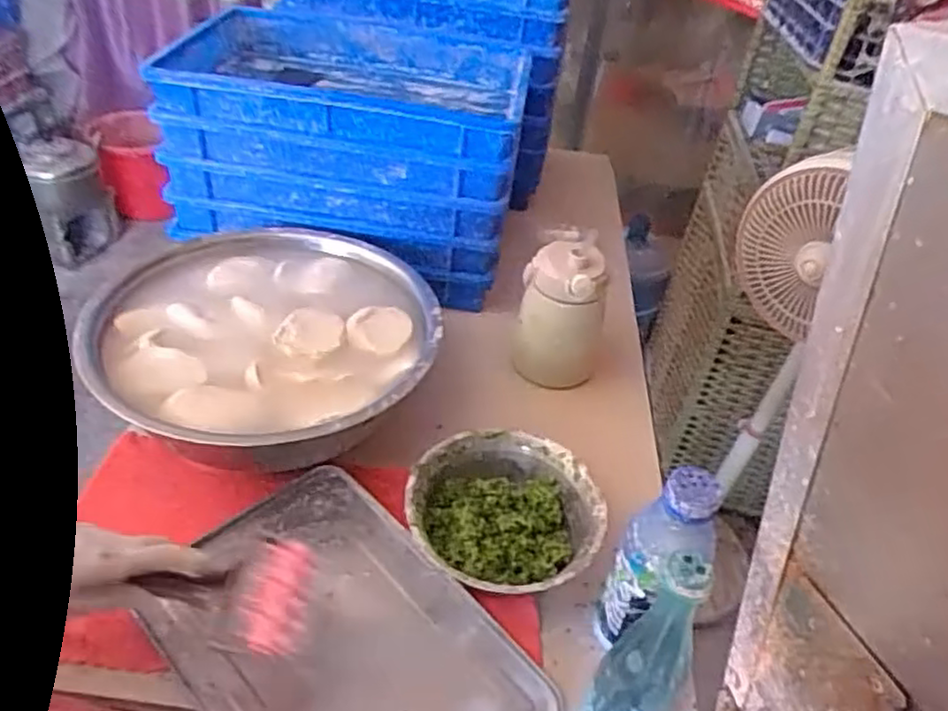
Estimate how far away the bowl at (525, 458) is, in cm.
70.0
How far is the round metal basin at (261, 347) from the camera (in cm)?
81.8
